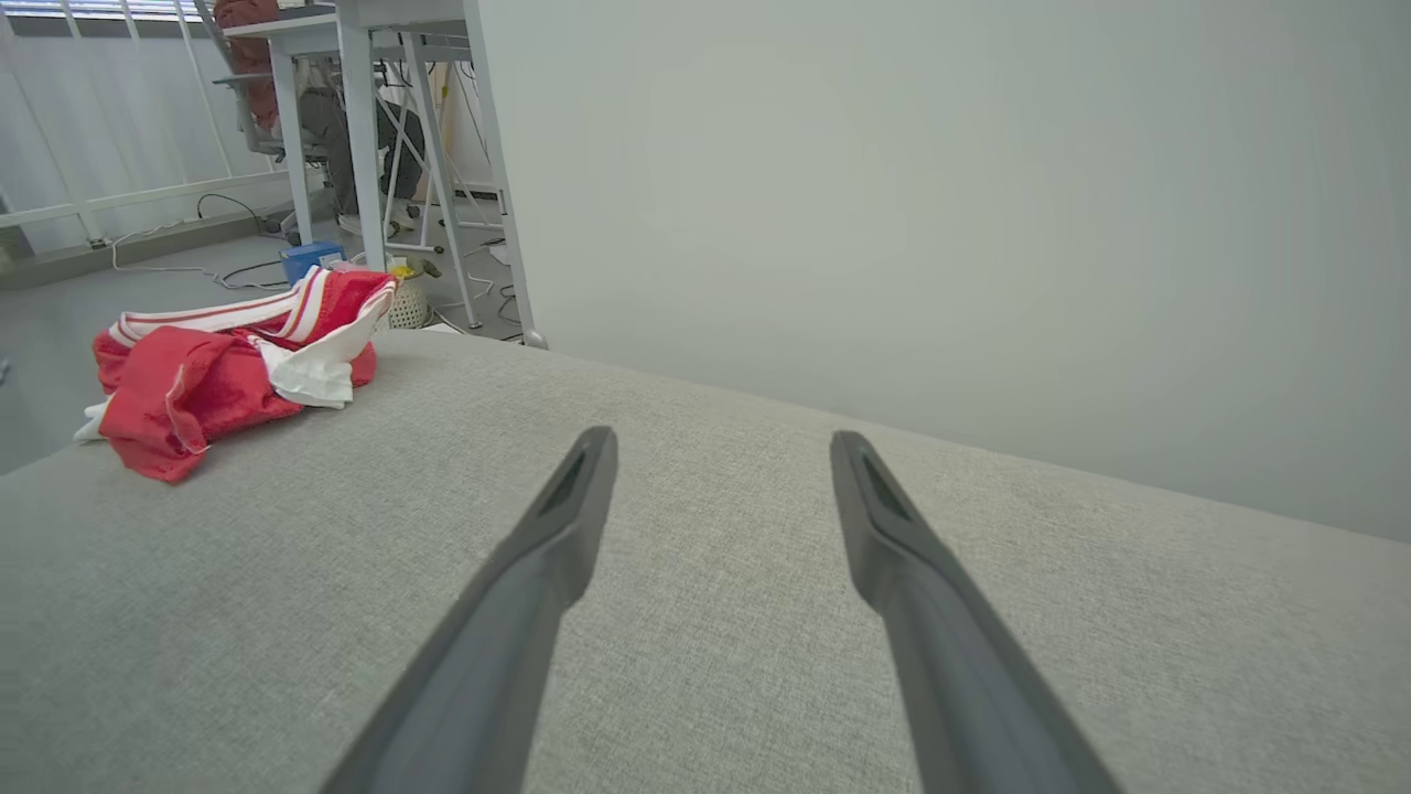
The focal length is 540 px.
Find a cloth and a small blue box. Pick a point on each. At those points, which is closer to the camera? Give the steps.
Cloth: at (213, 371), depth: about 34.2 cm
Small blue box: at (325, 249), depth: about 144.4 cm
Compare the depths: 34.2 < 144.4
Closer: cloth
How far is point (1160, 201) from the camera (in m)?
0.395
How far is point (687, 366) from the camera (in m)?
0.693
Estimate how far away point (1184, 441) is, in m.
0.454
